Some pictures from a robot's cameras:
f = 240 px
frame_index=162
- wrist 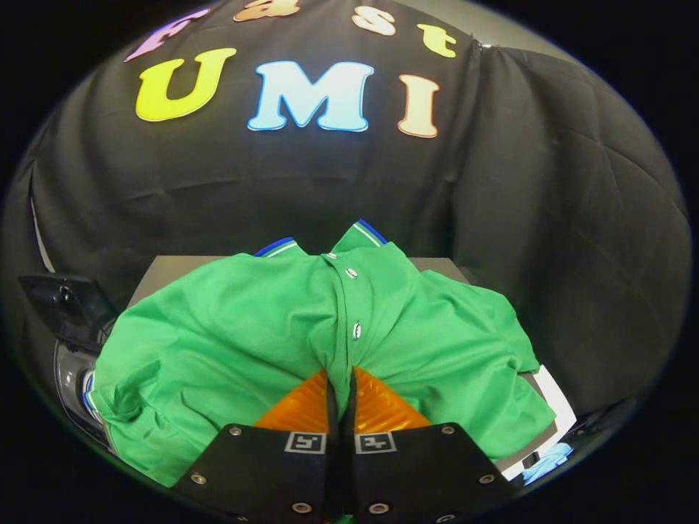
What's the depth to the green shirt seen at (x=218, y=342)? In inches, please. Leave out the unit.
5.5
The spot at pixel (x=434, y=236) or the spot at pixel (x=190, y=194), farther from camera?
spot at pixel (x=434, y=236)
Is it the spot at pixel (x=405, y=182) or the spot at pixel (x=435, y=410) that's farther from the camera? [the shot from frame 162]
spot at pixel (x=405, y=182)
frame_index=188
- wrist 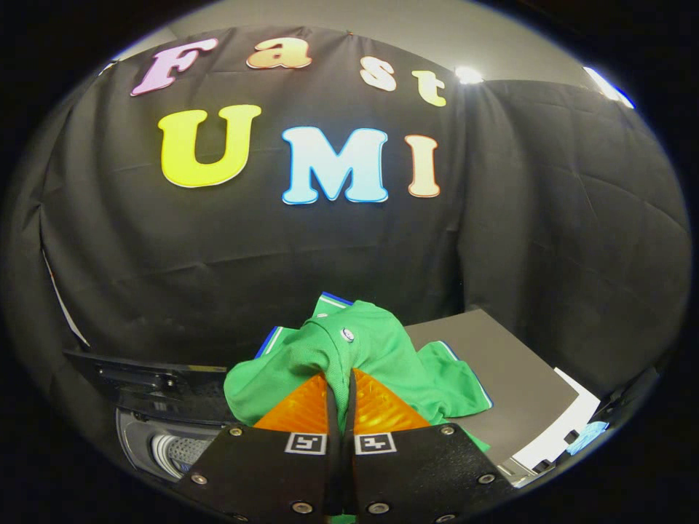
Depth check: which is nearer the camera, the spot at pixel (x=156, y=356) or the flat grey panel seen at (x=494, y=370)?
flat grey panel seen at (x=494, y=370)
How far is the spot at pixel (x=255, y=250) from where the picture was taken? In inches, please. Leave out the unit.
28.1
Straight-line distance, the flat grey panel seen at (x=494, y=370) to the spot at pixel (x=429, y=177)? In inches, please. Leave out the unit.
32.2
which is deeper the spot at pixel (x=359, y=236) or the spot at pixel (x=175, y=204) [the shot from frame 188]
spot at pixel (x=359, y=236)
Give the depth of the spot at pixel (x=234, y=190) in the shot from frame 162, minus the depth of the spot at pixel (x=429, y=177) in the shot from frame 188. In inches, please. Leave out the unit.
-8.7
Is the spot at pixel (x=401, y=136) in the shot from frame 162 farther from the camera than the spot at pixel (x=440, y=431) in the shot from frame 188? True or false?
True.
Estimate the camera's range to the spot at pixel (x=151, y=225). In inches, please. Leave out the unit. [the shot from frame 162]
22.0
